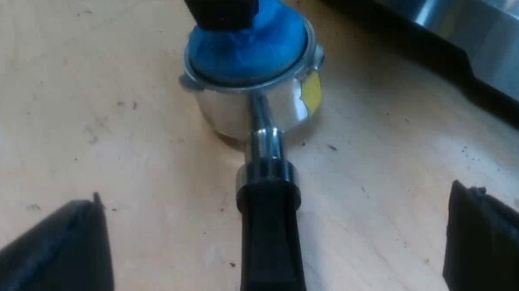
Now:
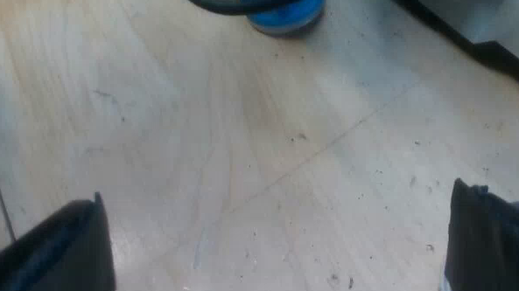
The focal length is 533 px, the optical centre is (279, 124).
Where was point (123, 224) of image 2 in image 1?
out of view
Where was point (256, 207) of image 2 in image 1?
[45, 64]
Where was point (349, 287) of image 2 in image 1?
[133, 108]
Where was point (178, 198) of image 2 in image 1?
out of view
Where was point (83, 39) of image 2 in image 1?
out of view
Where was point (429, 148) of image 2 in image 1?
hidden
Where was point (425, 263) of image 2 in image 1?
hidden
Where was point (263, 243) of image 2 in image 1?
[51, 88]
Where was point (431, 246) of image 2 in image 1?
hidden
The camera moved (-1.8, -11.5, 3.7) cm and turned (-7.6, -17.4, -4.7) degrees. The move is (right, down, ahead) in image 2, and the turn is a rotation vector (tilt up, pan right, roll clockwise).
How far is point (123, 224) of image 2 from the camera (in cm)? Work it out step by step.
Same point in image 1: out of view, so can't triangulate
Depth by eye ≈ 26.0 cm
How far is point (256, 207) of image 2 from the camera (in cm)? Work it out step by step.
Same point in image 1: (45, 64)
Lens distortion: small
With the camera's turn undone = (45, 64) rotated by (7.6, 17.4, 4.7) degrees = (225, -14)
Disparity in y = -14 − 207 = -221 px
Pixels from centre = -14 − 124 = -138 px
Depth = (focal length × move down − pixels from centre × move ahead) ÷ disparity = (533 × (-11.5) − (-138) × 3.7) ÷ (-221) = (-6129.5 − (-510.6)) ÷ (-221) = -5618.9 ÷ (-221) = 25.4 cm
